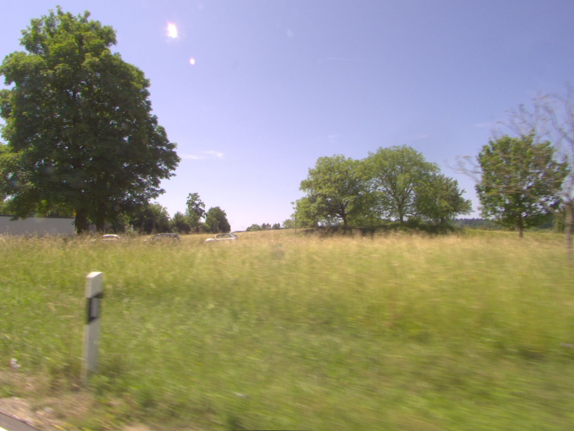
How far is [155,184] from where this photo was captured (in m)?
28.4

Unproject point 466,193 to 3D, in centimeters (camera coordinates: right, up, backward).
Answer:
(3150, 365, -6387)

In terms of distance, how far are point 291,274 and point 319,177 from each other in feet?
159

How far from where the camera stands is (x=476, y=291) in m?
5.39

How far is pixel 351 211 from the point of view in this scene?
51.1m

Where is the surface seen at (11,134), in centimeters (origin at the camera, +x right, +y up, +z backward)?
(-1481, 417, -1821)

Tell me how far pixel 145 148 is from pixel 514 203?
27.3m

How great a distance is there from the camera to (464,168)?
1030 centimetres

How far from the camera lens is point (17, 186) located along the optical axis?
17.5m

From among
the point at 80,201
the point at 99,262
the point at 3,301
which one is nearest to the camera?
the point at 3,301

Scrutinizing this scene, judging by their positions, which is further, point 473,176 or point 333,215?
point 333,215

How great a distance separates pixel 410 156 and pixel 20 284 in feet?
185

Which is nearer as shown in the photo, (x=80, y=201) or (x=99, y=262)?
(x=99, y=262)

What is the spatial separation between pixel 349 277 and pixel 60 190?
1711 centimetres

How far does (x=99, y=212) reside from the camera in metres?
22.2

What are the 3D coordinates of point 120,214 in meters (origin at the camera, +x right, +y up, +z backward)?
(-11.24, 0.08, -23.23)

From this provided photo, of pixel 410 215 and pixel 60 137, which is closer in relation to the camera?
pixel 60 137

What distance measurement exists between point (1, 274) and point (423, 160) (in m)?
55.9

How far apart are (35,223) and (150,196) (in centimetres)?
3050

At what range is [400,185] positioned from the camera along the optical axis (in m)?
52.4

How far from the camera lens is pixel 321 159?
58.9m

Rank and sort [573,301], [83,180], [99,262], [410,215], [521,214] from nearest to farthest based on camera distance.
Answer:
1. [573,301]
2. [99,262]
3. [83,180]
4. [521,214]
5. [410,215]

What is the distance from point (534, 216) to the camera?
27.5m
